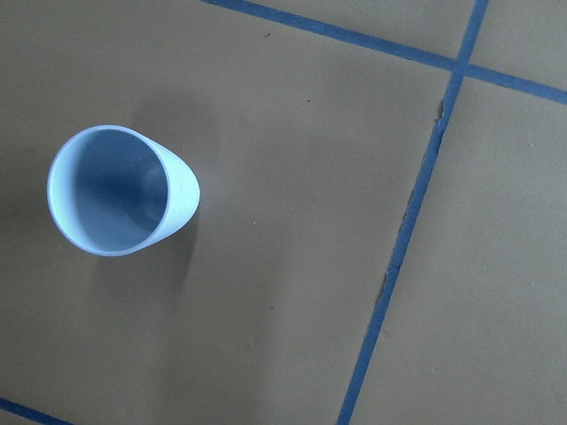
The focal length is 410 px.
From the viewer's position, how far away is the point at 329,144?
340mm

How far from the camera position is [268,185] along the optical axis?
0.345 meters

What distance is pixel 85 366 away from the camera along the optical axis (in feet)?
1.187

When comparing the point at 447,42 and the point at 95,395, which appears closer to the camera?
the point at 447,42

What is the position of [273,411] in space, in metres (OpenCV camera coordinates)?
(-0.010, 0.172, 0.351)

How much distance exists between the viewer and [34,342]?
36.5 cm

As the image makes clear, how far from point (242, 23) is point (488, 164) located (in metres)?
0.233

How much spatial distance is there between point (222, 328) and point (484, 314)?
218mm

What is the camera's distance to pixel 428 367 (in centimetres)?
34.1

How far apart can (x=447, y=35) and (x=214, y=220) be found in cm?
24.4

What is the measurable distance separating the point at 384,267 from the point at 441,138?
11.6 cm

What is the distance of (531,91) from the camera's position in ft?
1.075

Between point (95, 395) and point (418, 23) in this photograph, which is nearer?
point (418, 23)

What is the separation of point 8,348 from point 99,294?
0.329 feet

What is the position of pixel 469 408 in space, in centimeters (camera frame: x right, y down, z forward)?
(15.4, 16.4, 33.9)

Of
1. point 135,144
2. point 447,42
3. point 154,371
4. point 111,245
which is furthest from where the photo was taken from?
point 154,371

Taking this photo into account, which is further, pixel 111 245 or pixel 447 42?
pixel 447 42

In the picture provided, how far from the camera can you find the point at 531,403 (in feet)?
1.101

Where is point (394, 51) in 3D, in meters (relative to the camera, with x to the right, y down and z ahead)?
(0.090, -0.130, 0.334)

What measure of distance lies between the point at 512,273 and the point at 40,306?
1.329ft

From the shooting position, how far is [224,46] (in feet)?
1.129

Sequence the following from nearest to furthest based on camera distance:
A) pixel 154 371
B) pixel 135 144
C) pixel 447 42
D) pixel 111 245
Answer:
pixel 111 245 → pixel 135 144 → pixel 447 42 → pixel 154 371

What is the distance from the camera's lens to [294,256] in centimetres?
34.5
